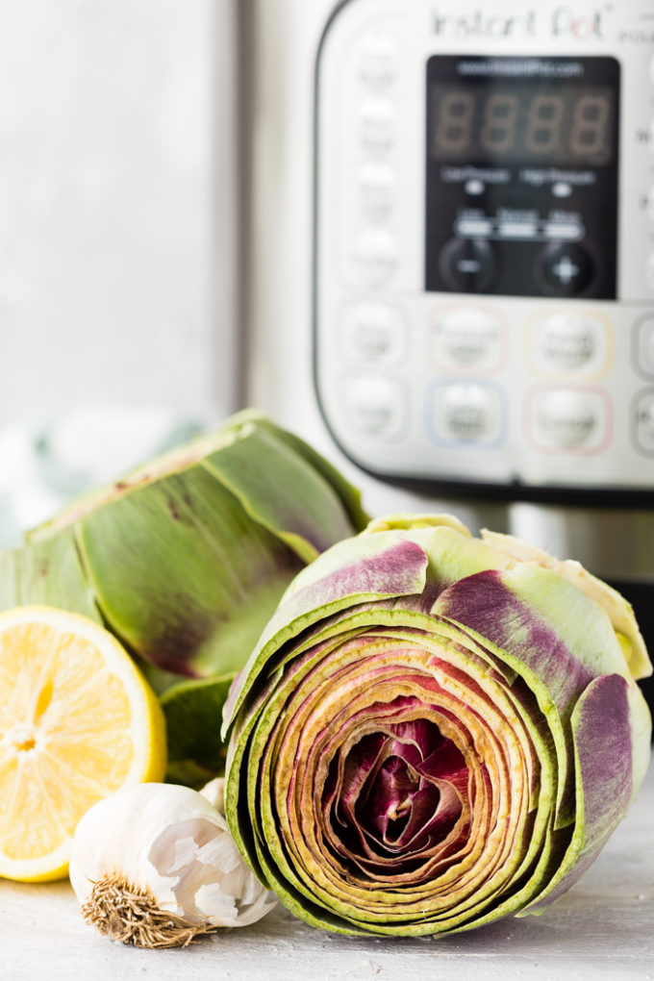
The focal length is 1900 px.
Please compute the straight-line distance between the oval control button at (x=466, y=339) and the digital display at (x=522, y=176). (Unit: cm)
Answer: about 5.2 centimetres
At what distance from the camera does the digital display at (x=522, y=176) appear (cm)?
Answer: about 56.7 centimetres
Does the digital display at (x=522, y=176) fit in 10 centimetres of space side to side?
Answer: yes
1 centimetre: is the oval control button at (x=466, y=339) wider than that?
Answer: yes
